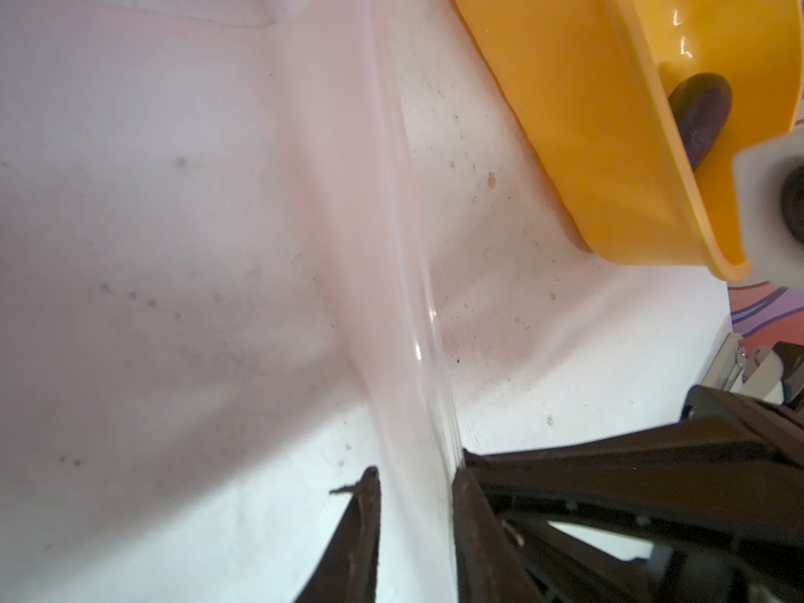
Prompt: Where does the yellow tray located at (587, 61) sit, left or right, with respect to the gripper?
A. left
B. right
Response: B.

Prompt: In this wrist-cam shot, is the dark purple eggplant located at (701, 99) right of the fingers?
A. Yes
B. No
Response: A.

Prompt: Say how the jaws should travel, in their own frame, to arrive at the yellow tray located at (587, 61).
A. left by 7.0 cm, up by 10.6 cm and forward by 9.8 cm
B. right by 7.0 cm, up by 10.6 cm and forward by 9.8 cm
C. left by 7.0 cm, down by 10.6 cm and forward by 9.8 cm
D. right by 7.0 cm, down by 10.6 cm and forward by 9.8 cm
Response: B.

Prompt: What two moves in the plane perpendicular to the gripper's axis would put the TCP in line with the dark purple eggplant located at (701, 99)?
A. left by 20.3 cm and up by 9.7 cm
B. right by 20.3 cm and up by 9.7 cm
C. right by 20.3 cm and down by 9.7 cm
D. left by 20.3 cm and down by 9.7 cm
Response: B.

